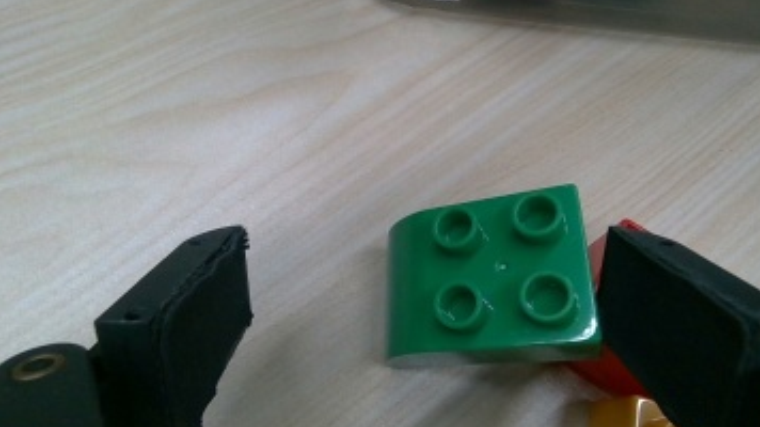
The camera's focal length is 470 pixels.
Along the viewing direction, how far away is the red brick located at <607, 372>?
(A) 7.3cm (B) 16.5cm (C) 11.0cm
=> (C)
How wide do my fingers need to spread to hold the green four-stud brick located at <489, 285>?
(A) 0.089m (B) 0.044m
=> (B)
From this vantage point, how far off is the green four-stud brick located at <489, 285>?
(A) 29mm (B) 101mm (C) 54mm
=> (B)
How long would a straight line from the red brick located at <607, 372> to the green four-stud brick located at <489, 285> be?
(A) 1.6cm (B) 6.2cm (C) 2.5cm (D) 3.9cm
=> (D)
